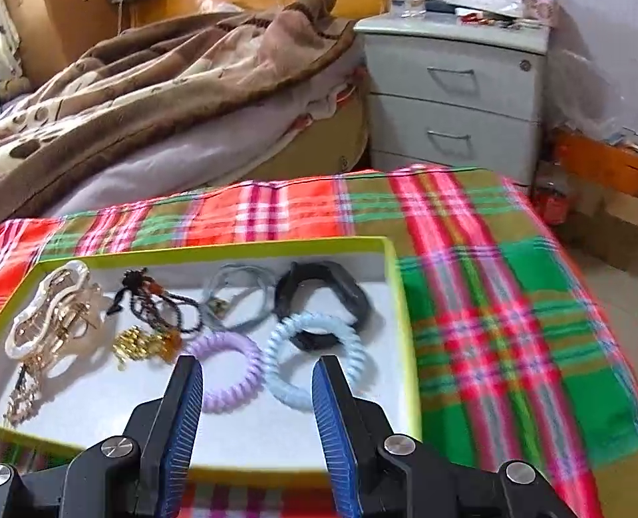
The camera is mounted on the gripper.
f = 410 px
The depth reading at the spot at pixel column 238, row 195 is 35.8 centimeters.
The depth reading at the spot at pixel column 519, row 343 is 22.2 centimeters.
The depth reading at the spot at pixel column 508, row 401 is 19.6 centimeters.
